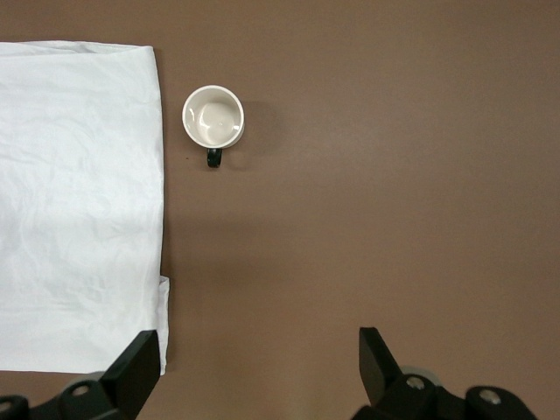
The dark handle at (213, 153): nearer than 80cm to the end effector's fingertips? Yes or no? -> Yes
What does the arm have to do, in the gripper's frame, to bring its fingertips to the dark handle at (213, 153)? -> Left by 9.6cm, up by 10.8cm, forward by 39.7cm
